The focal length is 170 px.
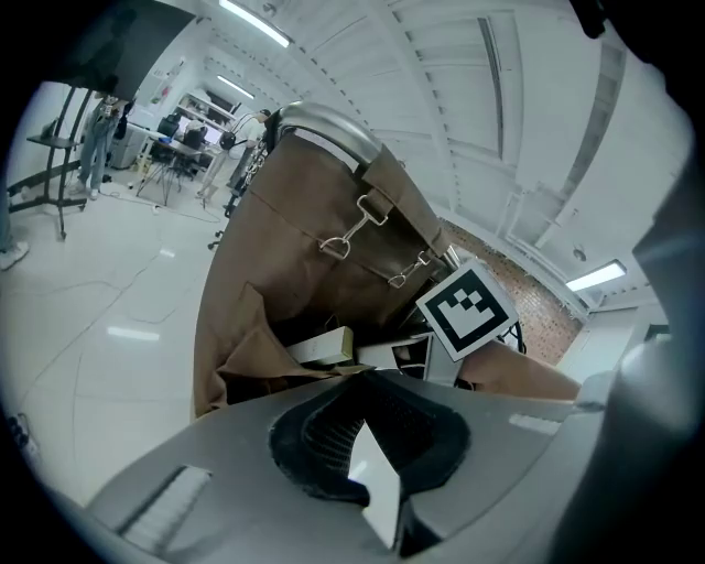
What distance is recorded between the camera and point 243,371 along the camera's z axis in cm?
19.3

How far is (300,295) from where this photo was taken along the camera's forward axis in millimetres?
181

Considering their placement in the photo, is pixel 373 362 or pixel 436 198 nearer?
pixel 373 362

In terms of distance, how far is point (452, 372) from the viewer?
12.7cm

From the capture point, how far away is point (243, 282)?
14.9 cm

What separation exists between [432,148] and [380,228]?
9.758 ft

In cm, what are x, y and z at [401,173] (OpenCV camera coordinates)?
(4.0, -9.2, 12.2)

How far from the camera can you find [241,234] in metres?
0.131

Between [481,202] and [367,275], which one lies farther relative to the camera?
[481,202]

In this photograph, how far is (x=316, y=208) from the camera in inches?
5.15

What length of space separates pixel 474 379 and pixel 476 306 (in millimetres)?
77

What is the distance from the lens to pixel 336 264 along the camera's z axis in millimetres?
170

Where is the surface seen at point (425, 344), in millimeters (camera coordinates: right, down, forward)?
(68, 59, 147)

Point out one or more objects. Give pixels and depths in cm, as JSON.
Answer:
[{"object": "tan box", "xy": [320, 347], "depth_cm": 16.1}, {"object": "pocket", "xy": [275, 364], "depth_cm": 15.9}]

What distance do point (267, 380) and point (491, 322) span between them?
300 millimetres

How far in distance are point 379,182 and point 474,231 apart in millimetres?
3457

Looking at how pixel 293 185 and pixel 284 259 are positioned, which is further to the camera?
pixel 284 259

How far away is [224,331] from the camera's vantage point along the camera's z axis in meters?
0.164
